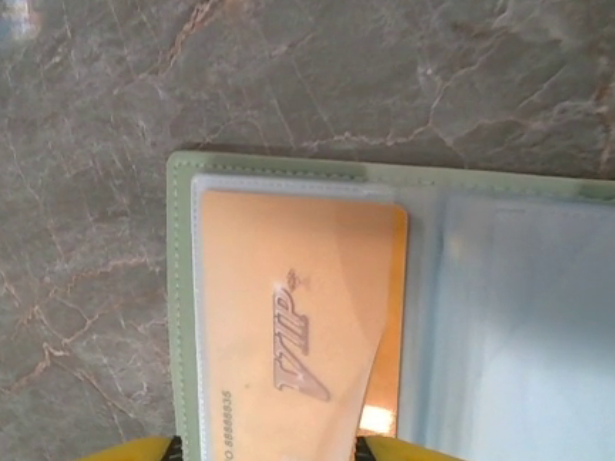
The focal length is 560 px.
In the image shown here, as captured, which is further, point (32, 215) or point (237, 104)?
point (32, 215)

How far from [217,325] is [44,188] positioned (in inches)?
3.26

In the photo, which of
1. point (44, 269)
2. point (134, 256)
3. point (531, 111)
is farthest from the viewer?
point (44, 269)

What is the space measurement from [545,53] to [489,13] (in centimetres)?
1.4

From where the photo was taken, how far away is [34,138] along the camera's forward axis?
0.593 ft

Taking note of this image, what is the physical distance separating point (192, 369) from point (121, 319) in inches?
1.24

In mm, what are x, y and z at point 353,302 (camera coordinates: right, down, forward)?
(11, 17, 130)

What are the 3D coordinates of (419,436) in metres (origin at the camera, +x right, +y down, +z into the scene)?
(0.026, 0.049, 0.132)

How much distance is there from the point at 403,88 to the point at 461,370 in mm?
64

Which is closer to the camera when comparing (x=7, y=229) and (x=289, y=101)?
(x=289, y=101)

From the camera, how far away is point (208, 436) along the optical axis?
162mm

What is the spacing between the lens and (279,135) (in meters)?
0.140

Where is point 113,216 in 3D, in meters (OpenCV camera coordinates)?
(-0.061, -0.004, 0.172)

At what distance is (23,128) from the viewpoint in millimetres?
182

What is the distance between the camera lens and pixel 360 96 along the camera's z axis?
0.423ft

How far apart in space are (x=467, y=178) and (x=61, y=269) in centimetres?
14.0

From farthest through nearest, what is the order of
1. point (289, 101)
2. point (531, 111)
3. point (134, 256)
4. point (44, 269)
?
1. point (44, 269)
2. point (134, 256)
3. point (289, 101)
4. point (531, 111)

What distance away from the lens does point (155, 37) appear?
151mm

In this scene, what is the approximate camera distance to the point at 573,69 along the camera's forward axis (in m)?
0.110

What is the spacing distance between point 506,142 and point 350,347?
0.057m

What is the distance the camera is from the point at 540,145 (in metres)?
0.115

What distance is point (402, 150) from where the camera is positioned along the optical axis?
12.7 centimetres

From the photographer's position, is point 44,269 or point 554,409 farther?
point 44,269
